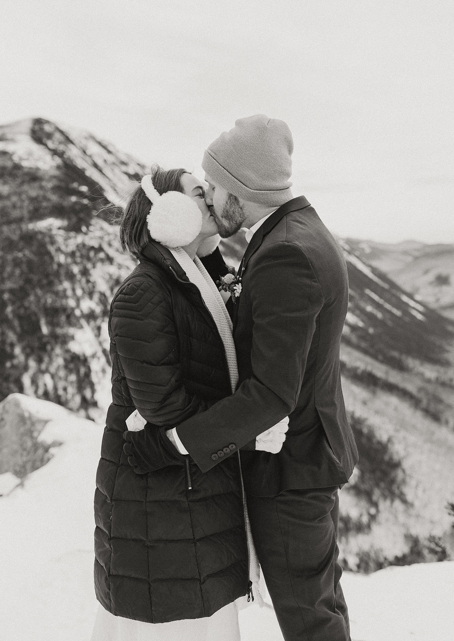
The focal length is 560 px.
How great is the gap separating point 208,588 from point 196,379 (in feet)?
1.56

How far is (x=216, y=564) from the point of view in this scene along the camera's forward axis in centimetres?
129

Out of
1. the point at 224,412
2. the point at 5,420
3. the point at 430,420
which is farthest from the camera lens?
the point at 430,420

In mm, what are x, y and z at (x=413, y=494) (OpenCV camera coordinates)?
(1144, 1064, 3420)

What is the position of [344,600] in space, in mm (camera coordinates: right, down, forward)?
(306, 733, 1460)

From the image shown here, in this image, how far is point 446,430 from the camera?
381 centimetres

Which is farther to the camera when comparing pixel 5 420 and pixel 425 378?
pixel 425 378

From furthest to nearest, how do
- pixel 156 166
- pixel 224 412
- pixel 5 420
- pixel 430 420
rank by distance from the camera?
pixel 430 420 → pixel 5 420 → pixel 156 166 → pixel 224 412

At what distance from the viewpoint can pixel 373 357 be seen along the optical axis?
381 centimetres

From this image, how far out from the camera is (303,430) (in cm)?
135

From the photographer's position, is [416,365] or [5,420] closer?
[5,420]

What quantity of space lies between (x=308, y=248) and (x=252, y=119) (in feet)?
1.27

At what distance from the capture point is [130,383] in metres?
1.26

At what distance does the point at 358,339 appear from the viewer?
12.6ft

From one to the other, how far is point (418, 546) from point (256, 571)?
7.49ft

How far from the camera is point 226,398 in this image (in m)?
1.24

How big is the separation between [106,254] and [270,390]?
247 centimetres

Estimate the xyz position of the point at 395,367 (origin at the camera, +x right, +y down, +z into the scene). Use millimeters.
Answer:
(1178, 332, 3898)

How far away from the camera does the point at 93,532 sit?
244cm

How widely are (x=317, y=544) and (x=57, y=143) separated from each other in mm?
3206

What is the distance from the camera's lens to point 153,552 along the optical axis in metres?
1.28

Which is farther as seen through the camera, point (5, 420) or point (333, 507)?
point (5, 420)

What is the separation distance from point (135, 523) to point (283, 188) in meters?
0.87
